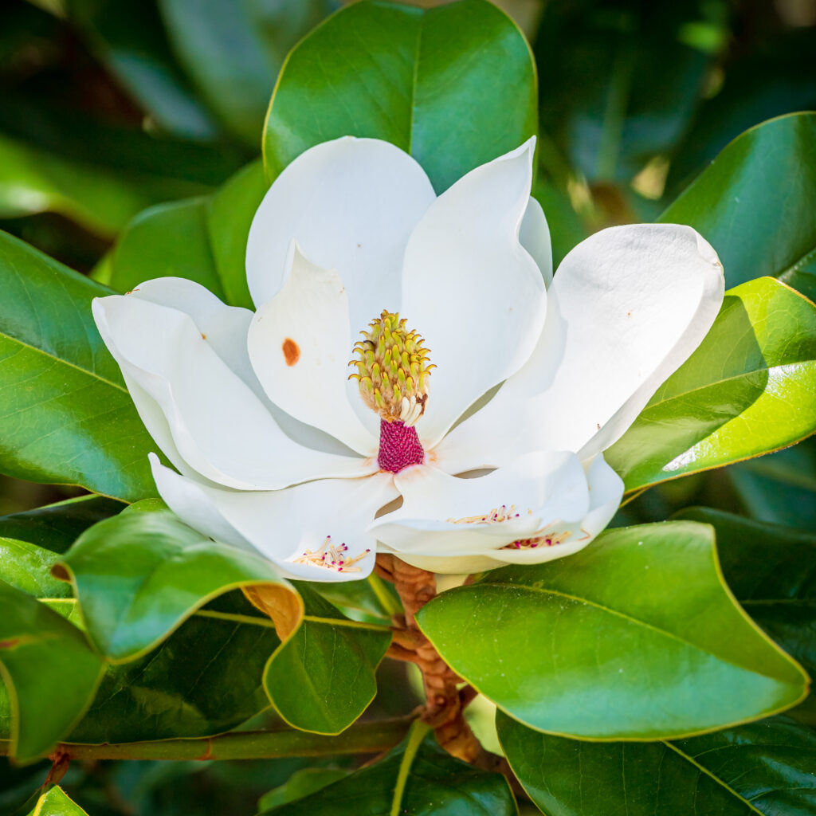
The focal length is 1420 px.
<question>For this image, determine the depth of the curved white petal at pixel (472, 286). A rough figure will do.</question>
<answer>48 cm</answer>
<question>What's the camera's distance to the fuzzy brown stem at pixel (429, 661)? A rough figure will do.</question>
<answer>47 cm</answer>
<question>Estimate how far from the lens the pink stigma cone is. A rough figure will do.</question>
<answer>47 cm</answer>
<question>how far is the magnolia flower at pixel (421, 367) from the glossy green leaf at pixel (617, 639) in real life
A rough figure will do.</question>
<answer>13 cm</answer>
